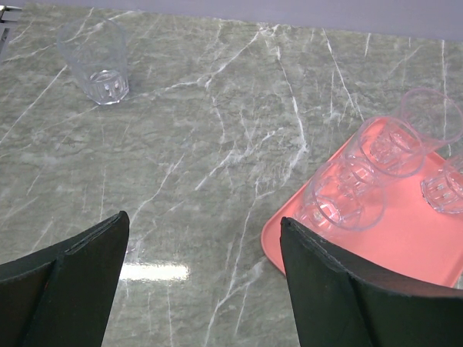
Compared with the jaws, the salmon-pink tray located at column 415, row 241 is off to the right.
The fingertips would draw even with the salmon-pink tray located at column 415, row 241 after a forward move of 12.2cm.
